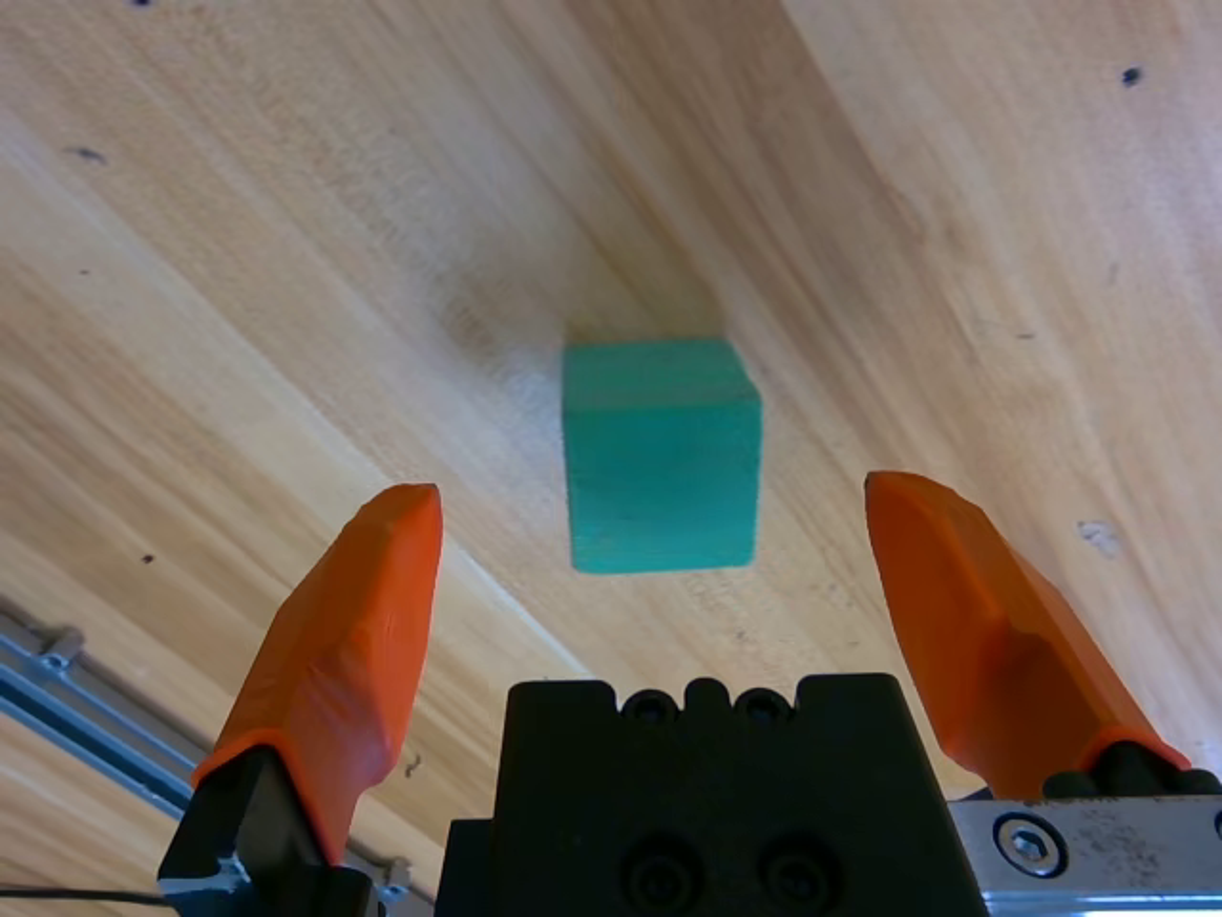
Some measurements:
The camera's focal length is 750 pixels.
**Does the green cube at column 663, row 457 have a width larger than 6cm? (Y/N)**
N

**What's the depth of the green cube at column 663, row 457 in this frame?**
15.2cm

